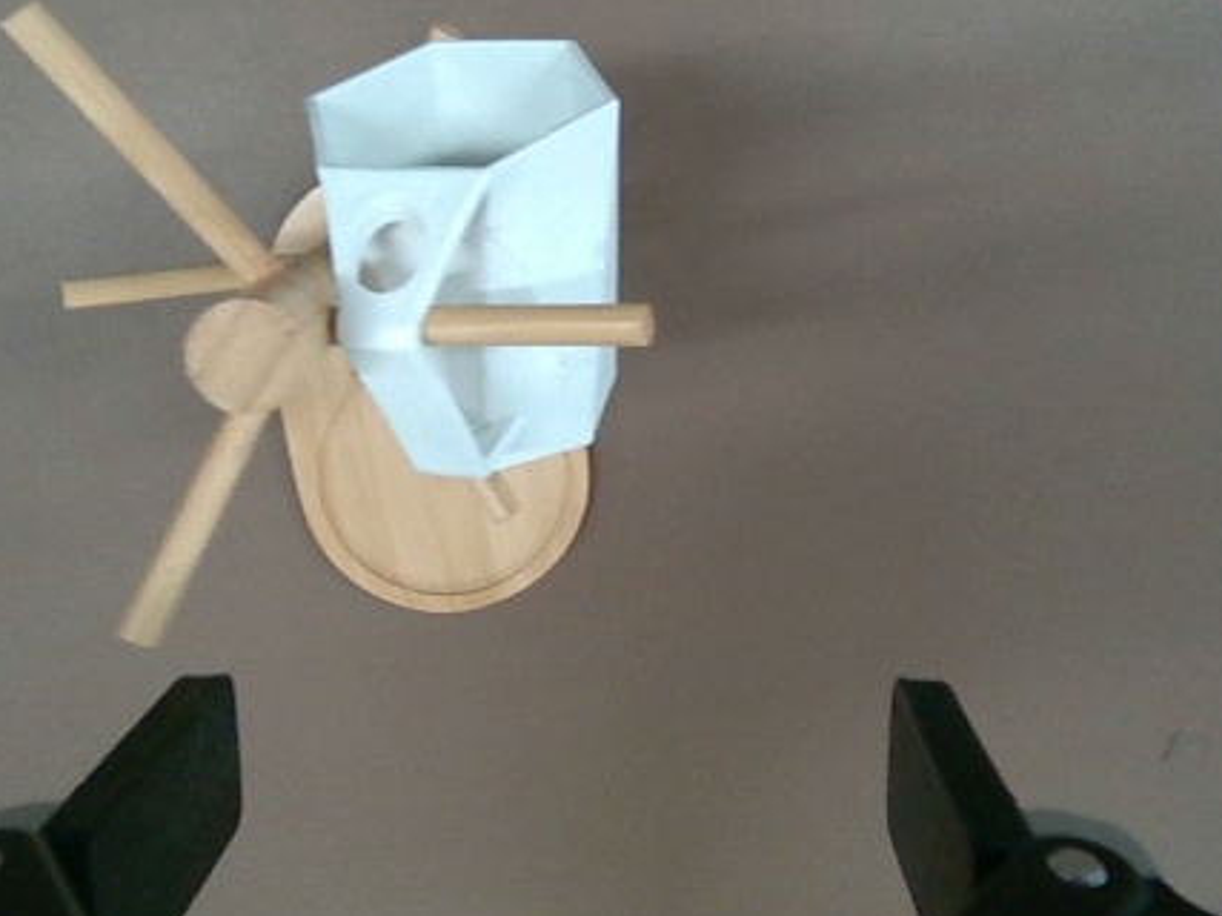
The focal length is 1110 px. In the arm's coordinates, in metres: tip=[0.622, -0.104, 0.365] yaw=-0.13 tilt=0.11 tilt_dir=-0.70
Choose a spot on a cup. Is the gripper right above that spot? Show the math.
Cup: at (487, 216)
Going straight down, the gripper lands at: (545, 463)
Error right in the picture ≈ -0.012 m
Error up in the picture ≈ 0.074 m
Picture right, in the arm's axes = (cos(yaw), sin(yaw)) = (cos(-0.13), sin(-0.13)) = (0.992, -0.130)
Picture up, in the arm's axes = (-sin(yaw), cos(yaw)) = (0.130, 0.992)
Move = error right × picture right + error up × picture up = -0.012 × (0.992, -0.130) + 0.074 × (0.130, 0.992) = (-0.002, 0.075) m
Target = tip + move = (0.622, -0.104) + (-0.002, 0.075) = (0.620, -0.029) m
Length of the move = √((-0.002)² + 0.075²) = 0.075 m
Lined up (within 0.02 m)? 0.075 ≥ 0.02, so no
